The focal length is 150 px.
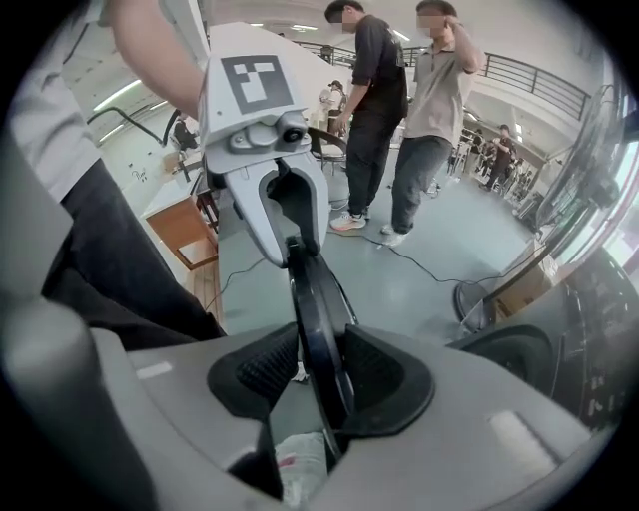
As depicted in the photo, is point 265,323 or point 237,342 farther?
point 265,323

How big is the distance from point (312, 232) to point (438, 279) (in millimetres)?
1157

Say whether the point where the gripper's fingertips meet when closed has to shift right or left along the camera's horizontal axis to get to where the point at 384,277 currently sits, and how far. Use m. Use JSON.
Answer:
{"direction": "right", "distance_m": 0.428}

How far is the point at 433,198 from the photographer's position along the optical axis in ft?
5.454

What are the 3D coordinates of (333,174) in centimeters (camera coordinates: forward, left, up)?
(190.4, -16.3, 104.9)

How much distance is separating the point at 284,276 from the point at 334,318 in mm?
823

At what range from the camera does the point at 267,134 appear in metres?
0.108

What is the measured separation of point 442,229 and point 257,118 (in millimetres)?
1730

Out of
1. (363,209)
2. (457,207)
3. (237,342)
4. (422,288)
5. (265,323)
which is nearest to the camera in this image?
(237,342)

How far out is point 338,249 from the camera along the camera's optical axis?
1136 millimetres

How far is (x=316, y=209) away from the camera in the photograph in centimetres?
15.7

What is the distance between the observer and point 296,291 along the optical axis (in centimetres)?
12.4

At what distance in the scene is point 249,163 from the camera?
114mm

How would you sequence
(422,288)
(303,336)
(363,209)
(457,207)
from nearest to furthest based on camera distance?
(303,336)
(422,288)
(363,209)
(457,207)

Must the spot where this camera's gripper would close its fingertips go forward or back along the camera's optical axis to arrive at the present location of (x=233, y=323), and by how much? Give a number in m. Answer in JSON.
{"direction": "forward", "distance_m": 0.602}

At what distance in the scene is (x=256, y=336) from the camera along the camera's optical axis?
0.074m

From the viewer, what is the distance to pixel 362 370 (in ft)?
0.249

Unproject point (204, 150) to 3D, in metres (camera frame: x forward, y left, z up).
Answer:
(0.095, 0.101, 0.087)

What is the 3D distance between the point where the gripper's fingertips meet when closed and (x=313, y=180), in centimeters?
13.7

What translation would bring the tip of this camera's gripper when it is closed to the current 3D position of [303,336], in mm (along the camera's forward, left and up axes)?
(-1, 7, -12)

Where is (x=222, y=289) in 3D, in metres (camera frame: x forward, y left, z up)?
(0.836, 0.628, -0.241)

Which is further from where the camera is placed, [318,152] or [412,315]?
[318,152]

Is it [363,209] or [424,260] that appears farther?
[363,209]

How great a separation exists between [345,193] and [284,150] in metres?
1.615

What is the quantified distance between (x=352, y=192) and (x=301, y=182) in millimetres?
1125

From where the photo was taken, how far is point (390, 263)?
3.368ft

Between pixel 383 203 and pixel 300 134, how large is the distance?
164.3 cm
